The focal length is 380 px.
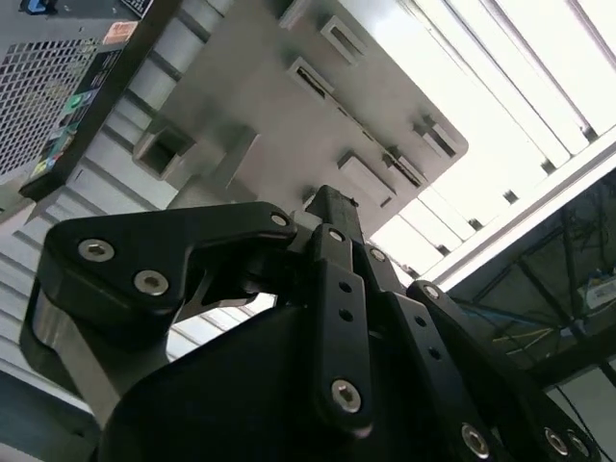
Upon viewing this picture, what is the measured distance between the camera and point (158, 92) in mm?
315

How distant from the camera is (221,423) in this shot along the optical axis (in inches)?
2.35

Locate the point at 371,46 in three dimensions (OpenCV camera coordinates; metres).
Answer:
(0.049, -0.138, 0.288)

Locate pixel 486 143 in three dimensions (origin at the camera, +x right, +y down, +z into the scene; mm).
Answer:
(157, -74, 331)

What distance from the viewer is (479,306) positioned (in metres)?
1.354

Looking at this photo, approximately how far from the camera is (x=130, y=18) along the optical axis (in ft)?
0.850

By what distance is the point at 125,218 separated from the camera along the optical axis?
87 millimetres

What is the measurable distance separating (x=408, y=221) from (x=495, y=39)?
166mm

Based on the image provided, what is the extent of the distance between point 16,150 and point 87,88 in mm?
66

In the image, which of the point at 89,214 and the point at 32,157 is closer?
the point at 32,157

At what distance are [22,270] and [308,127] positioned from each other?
344 millimetres

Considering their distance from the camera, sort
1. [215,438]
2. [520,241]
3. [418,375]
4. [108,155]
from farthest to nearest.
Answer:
[520,241] → [108,155] → [418,375] → [215,438]

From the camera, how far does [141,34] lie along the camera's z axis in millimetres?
279

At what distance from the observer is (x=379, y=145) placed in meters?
0.321

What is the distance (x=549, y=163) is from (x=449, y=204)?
0.093 metres

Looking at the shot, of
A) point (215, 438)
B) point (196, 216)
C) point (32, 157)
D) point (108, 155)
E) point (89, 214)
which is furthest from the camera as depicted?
point (89, 214)

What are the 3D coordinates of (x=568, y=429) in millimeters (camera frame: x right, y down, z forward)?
(59, 46, 85)

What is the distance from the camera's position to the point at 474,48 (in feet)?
0.964

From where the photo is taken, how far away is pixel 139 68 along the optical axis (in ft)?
0.970

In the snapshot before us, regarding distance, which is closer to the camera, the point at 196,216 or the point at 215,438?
the point at 215,438

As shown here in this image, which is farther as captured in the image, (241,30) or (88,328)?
(241,30)

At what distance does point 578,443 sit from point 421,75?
11.03 inches

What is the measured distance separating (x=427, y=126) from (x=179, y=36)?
0.207 metres
